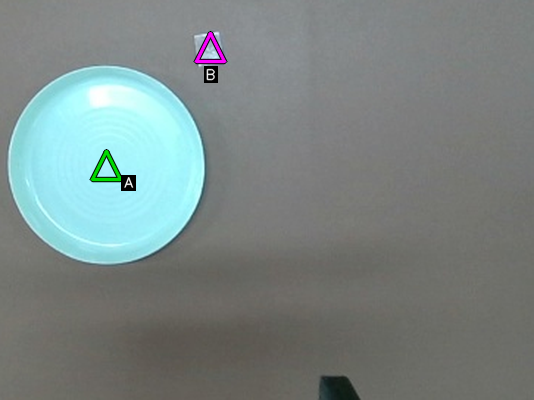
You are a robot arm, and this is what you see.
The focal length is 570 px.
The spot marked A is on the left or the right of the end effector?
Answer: Left.
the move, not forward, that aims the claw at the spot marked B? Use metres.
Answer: Right by 0.031 meters; up by 0.147 meters.
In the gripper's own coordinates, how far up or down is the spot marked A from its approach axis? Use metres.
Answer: Up by 0.037 meters.
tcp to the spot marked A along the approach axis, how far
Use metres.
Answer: 0.383 meters.
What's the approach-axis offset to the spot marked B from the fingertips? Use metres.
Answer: 0.382 meters.
